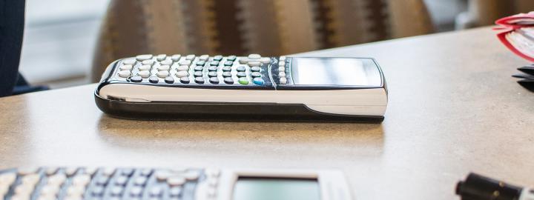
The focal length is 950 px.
Query: Measure the calculator keypad at pixel (194, 69) for me, longest side. Tell me briefly.
Result: The length of the calculator keypad at pixel (194, 69) is about 100 millimetres.
Query: Measure the silver graphing calculator at pixel (244, 87) for me, longest side. Tell me briefly.
Result: The length of the silver graphing calculator at pixel (244, 87) is about 185 millimetres.
